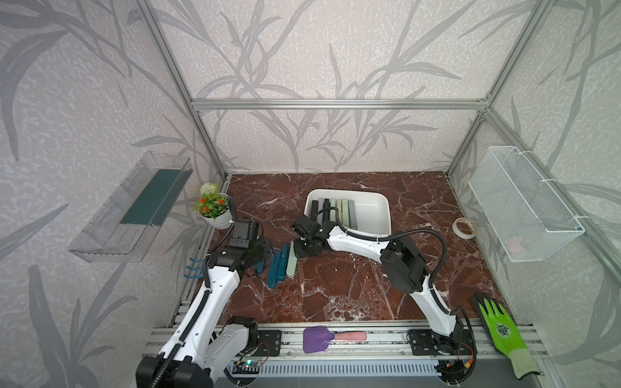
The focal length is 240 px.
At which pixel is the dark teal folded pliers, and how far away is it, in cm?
(277, 260), 91.2 cm
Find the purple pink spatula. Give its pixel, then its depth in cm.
(316, 339), 74.7 cm
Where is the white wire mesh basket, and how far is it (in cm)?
(538, 228), 61.8 cm
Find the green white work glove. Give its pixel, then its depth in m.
(506, 338), 0.751 m
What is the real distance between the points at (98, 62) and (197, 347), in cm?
71.4
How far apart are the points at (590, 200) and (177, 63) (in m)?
1.327
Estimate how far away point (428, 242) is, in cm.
98.4
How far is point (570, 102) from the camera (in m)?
0.663
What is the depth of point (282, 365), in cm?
71.6
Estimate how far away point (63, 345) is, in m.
0.520
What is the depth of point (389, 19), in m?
0.764
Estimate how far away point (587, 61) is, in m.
0.620
